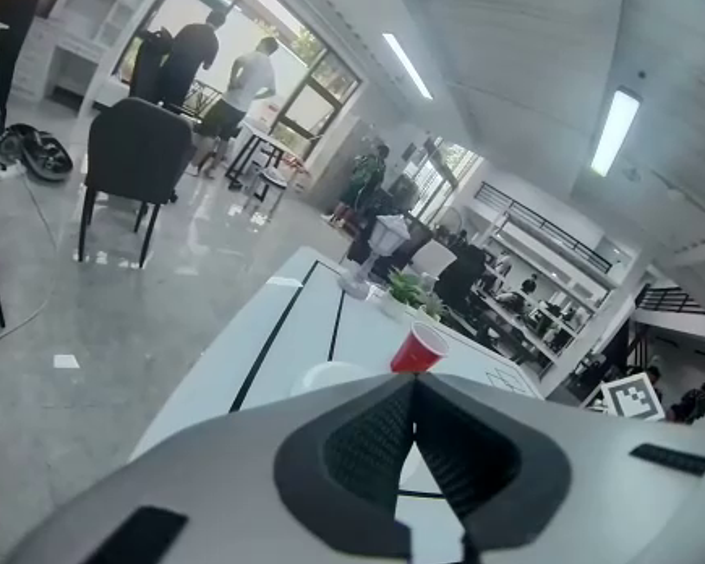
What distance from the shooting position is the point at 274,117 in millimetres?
3707

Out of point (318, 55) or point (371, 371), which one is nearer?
point (371, 371)

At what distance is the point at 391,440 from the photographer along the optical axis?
8.6 centimetres

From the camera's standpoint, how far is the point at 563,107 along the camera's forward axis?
5.060 feet

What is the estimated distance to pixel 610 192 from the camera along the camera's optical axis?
1934 millimetres

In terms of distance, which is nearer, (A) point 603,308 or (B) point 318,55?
(A) point 603,308

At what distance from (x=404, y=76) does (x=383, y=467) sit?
185.35 inches

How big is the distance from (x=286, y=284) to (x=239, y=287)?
1.41 meters

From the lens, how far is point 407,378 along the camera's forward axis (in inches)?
3.87

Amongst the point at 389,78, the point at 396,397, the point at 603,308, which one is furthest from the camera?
the point at 389,78

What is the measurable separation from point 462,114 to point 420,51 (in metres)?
1.24

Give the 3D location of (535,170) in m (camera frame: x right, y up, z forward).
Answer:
(2.871, 1.779, 2.967)

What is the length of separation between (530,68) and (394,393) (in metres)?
2.97

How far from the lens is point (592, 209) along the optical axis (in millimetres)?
2440

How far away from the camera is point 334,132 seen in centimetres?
407.7

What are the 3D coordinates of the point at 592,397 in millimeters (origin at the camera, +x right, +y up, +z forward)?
(3262, -1803, 2310)

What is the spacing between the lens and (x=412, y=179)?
4273 mm

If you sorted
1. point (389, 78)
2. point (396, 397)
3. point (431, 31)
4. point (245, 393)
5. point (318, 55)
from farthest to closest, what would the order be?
point (389, 78) → point (318, 55) → point (431, 31) → point (245, 393) → point (396, 397)

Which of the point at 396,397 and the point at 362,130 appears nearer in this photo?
the point at 396,397

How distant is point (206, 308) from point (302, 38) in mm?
4240

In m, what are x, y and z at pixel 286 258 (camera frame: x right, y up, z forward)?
(-0.628, 0.214, 2.337)

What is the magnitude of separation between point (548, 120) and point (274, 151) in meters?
3.47

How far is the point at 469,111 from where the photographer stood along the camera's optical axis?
296.6 cm
